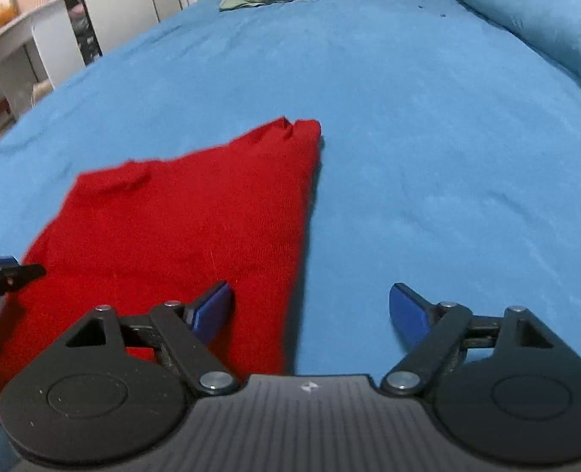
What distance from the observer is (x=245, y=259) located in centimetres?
15.2

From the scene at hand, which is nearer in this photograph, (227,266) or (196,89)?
(227,266)

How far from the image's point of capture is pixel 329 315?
0.504 feet

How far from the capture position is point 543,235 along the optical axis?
155 mm

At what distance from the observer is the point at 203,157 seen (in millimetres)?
235

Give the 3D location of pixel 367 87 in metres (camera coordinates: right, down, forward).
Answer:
(0.083, -0.162, 0.318)

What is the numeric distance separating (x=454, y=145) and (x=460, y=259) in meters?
0.116

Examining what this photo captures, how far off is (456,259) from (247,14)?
1.007 m

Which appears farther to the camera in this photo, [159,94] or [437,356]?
[159,94]

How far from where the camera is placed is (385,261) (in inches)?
6.64

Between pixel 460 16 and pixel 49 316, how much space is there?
0.889 metres

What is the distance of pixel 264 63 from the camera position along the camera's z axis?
1.414 feet

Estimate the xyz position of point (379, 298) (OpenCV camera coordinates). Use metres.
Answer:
(0.044, 0.032, 0.155)

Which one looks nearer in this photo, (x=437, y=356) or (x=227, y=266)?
(x=437, y=356)

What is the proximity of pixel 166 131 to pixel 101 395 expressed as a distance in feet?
1.071

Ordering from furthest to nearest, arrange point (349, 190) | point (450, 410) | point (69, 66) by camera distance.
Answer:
1. point (69, 66)
2. point (349, 190)
3. point (450, 410)

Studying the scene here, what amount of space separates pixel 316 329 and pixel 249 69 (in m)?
0.403

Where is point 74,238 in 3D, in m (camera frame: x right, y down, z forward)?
(-0.144, 0.004, 0.179)

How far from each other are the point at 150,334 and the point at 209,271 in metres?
0.064

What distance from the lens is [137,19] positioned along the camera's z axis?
1180 millimetres

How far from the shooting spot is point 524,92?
0.275m

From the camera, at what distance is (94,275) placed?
0.507ft

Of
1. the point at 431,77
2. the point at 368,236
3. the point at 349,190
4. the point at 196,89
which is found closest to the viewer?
the point at 368,236
